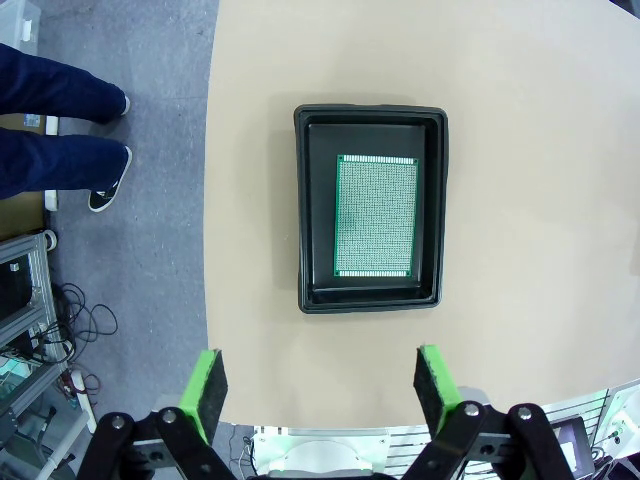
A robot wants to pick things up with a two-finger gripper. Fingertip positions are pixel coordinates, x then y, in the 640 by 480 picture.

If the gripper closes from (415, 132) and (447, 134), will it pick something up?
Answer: No

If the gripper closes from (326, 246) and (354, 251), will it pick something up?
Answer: No

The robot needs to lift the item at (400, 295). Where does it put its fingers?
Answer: [[279, 216], [329, 216]]

